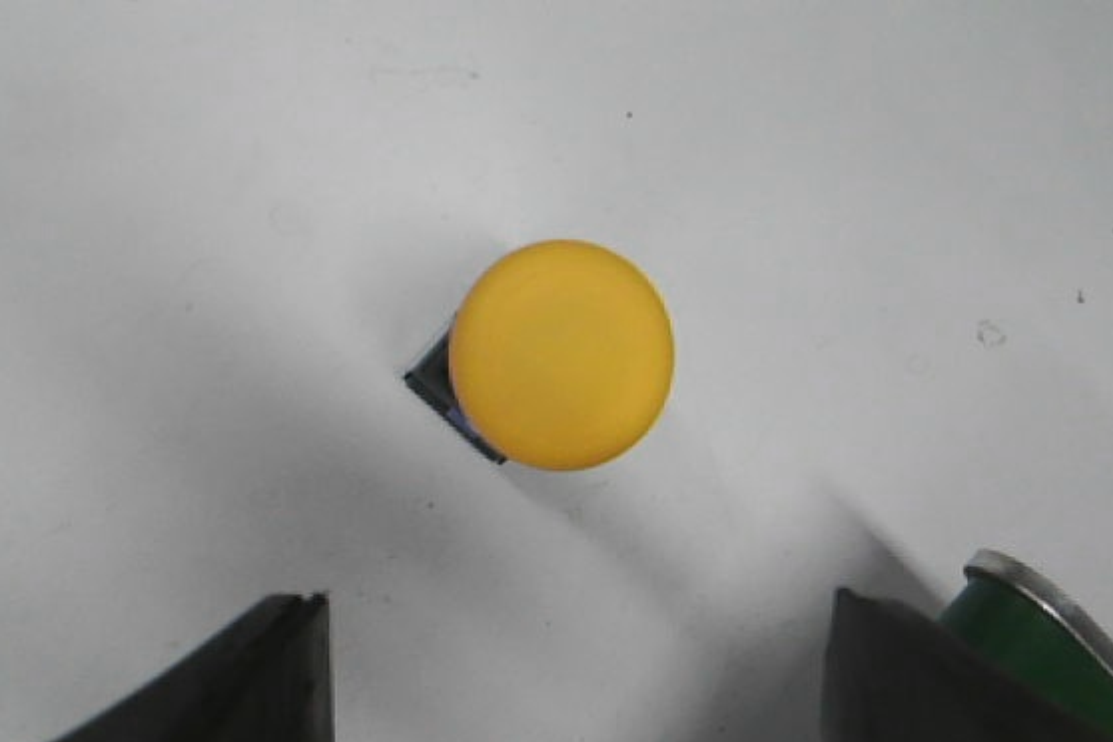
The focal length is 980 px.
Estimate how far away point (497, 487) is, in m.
0.24
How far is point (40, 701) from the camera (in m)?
0.21
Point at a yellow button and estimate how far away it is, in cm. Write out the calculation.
Position in the image: (559, 334)
Endpoints: (550, 468), (572, 242)
Size in the image = sqrt((572 - 550)^2 + (468 - 242)^2) = 227 px
Real size ≈ 3.8 cm
Depth = focal length * real size / size in the image = 980 * 3.8 / 227 = 16.4 cm
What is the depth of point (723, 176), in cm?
25.0
